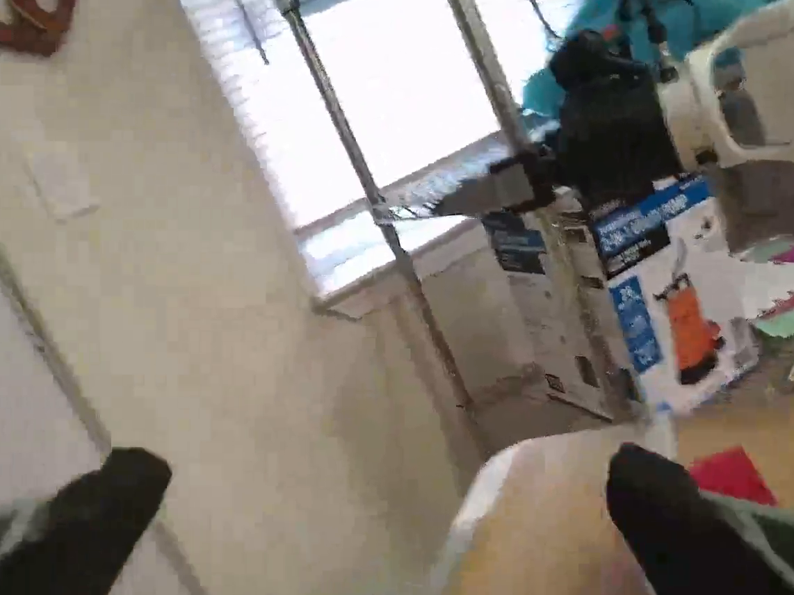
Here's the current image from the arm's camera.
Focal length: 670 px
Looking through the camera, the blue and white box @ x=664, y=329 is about 83 cm away.
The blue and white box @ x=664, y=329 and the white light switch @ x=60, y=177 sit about 86 cm from each other.
